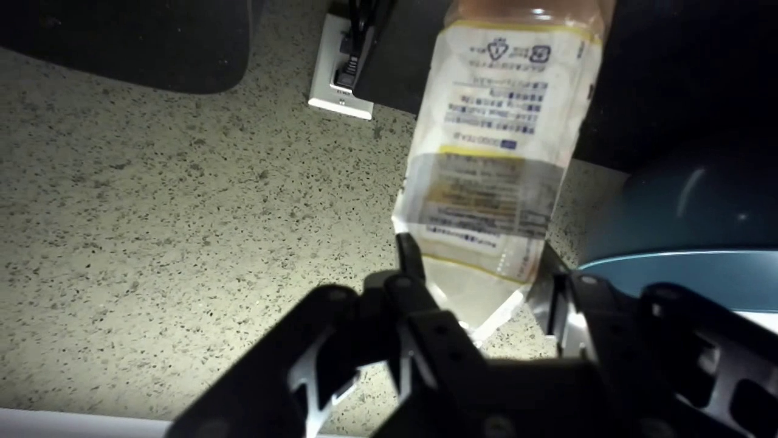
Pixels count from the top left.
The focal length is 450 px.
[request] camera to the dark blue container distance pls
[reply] That's 0.319 m.
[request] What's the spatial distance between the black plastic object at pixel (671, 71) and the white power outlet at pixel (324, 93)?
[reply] Roughly 0.313 m in a straight line.
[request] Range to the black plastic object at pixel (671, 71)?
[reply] Estimated at 0.320 m.
